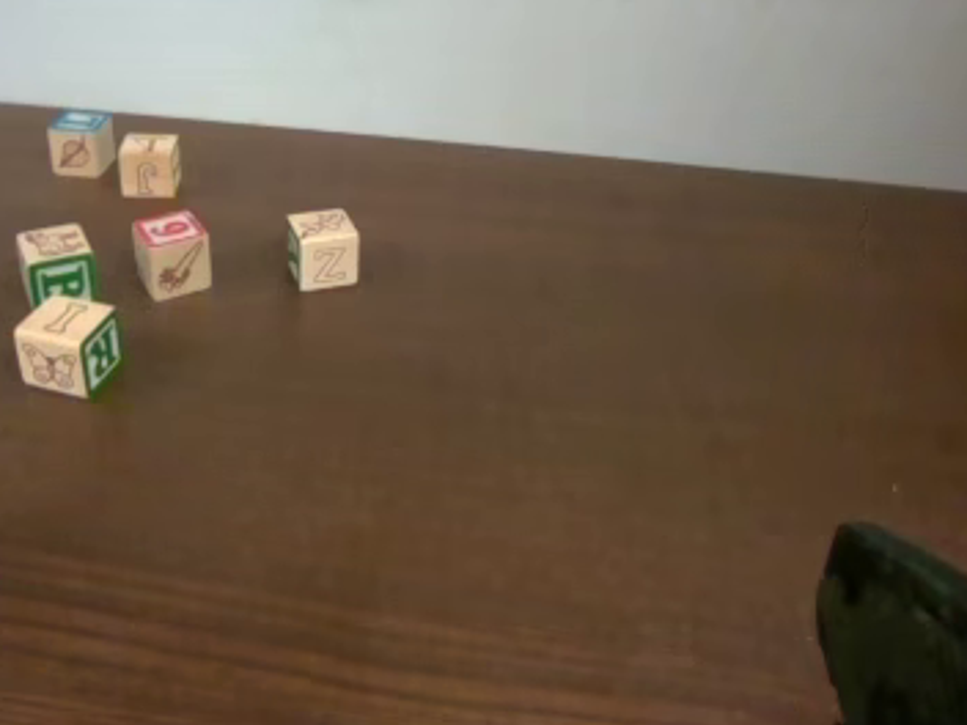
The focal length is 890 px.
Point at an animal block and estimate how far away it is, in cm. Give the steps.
Position in the image: (168, 237)
Opposite edges: (165, 218), (181, 293)
Apparent span = sqrt((181 - 165)^2 + (293 - 218)^2) = 77 px
Real span ≈ 3.8 cm
Depth = focal length * real span / apparent span = 890 * 3.8 / 77 = 43.9 cm
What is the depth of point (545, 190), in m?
0.57
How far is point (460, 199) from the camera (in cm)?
55.3
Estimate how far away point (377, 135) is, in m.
0.63
